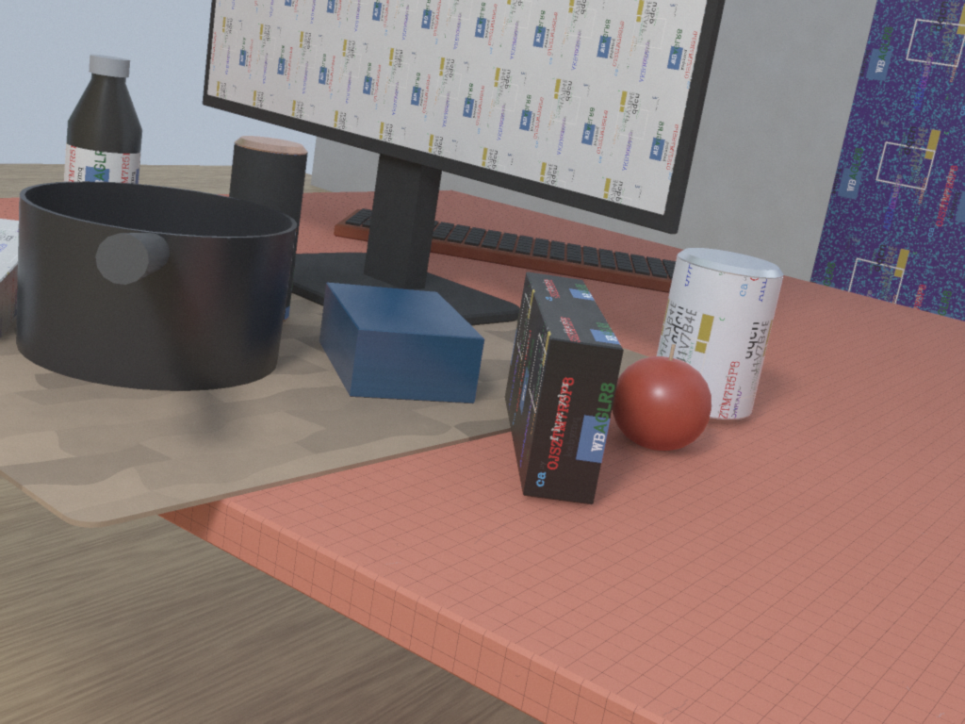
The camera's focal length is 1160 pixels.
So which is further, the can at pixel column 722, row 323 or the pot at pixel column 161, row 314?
The can
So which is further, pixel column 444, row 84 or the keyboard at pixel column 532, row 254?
The keyboard at pixel column 532, row 254
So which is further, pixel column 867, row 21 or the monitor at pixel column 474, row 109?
Pixel column 867, row 21
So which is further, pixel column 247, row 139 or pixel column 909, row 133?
Pixel column 909, row 133
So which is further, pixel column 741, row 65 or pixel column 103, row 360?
Pixel column 741, row 65
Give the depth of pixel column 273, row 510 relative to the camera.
About 21.9 in
